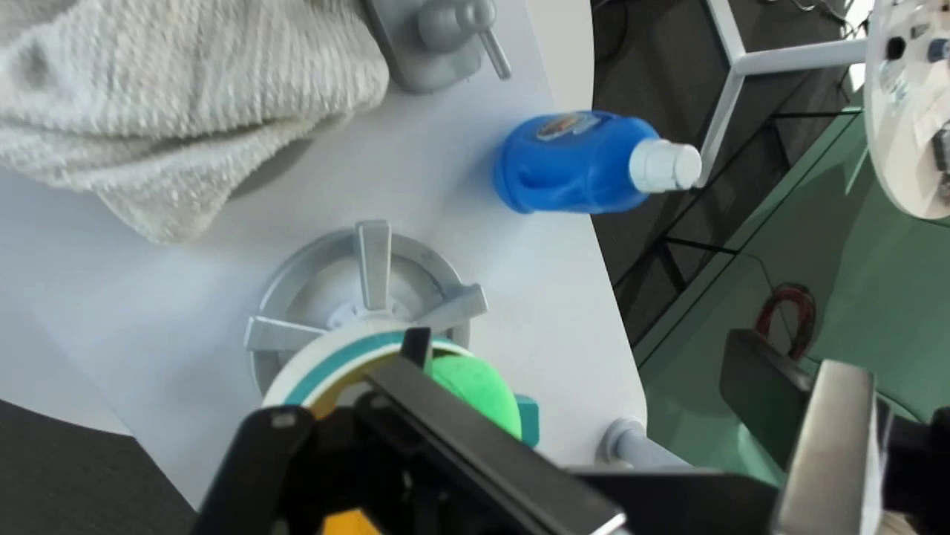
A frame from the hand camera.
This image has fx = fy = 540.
1. Suppose I mirror this picture across its horizontal axis. Would the white cloth at (159, 90) then appear on the left or right?
left
2. If we keep only the pixel columns to the right of the white cap at (664, 162)'s center, is the green plush toy's center kept?
no
3. Ignoring the half of the frame that the part of the white cloth at (159, 90) is in, which half remains to look at, right or left?
right
4. Would the white cap at (664, 162) be on the left or right hand side of a person facing the camera head-on?
left
